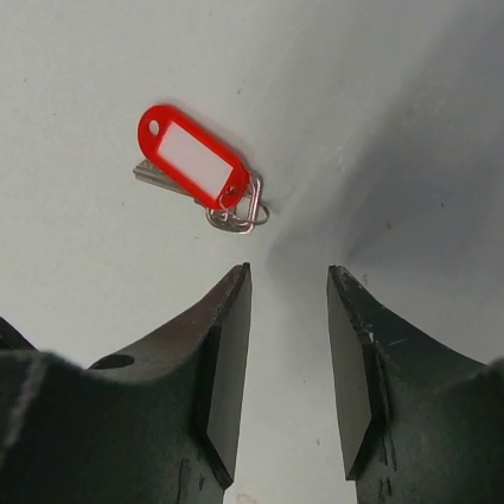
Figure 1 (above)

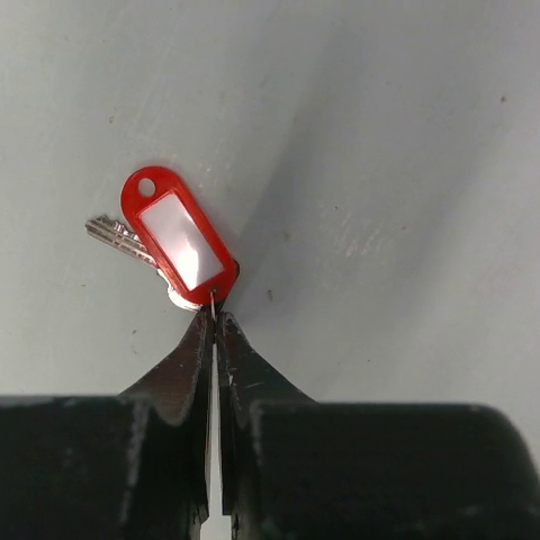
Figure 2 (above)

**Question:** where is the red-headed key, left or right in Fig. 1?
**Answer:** left

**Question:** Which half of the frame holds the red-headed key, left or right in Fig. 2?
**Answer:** left

